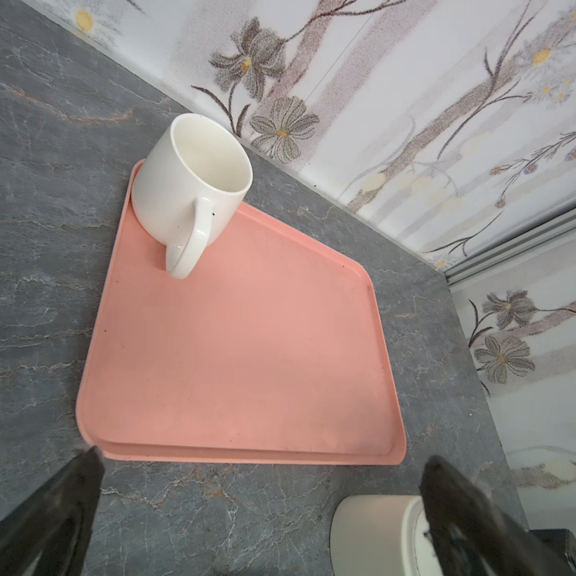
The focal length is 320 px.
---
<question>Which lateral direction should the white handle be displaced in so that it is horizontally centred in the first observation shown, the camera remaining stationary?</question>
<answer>Right.</answer>
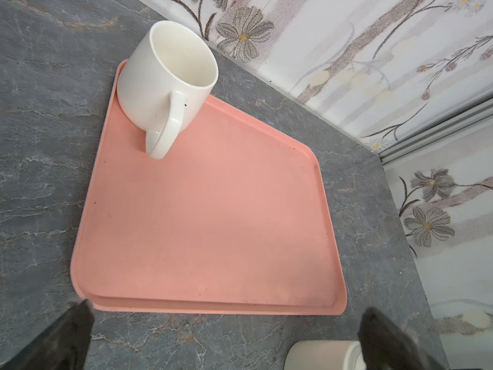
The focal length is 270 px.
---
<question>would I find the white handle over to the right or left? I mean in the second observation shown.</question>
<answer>Left.</answer>
